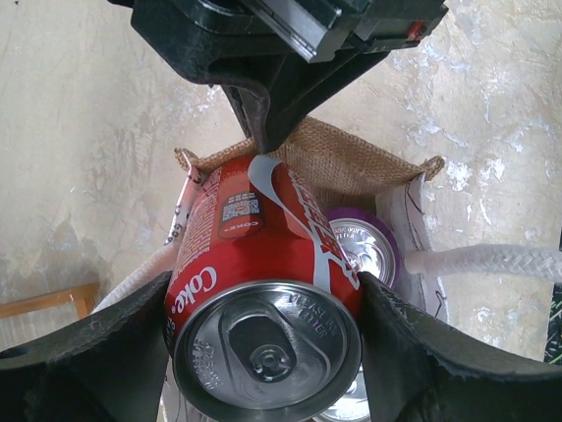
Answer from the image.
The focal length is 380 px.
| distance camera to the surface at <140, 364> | 10 cm |
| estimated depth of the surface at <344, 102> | 33 cm |
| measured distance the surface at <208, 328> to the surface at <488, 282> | 29 cm |
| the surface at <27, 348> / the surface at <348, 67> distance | 14 cm |
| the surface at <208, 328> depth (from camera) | 10 cm |
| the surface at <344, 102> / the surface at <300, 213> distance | 22 cm |
